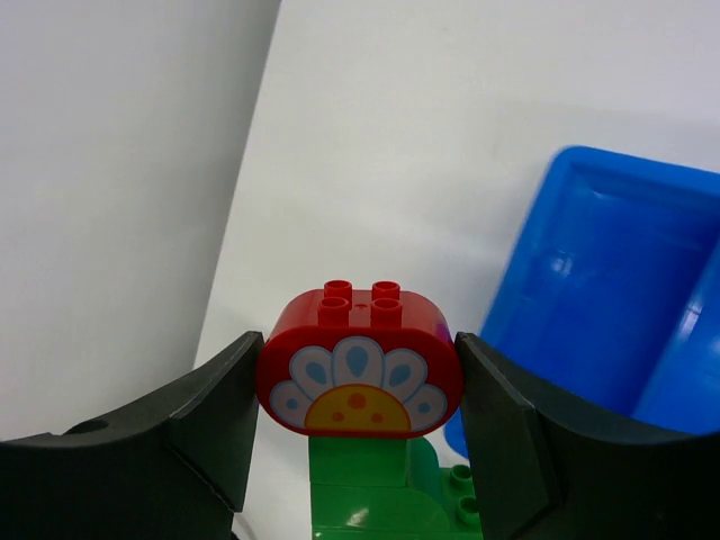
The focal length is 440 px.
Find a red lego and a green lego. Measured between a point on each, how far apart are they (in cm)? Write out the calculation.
Red lego: pixel (356, 362), depth ≈ 12.7 cm
Green lego: pixel (376, 488), depth ≈ 14.3 cm
Gap across the image ≈ 4.5 cm
Depth gap = 14.3 − 12.7 = 1.6 cm
Distance = √(gap across the image² + depth gap²) = √(4.5² + 1.6²) = 4.8 cm
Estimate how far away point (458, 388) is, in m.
0.13
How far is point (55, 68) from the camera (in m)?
0.48
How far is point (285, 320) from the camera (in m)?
0.14
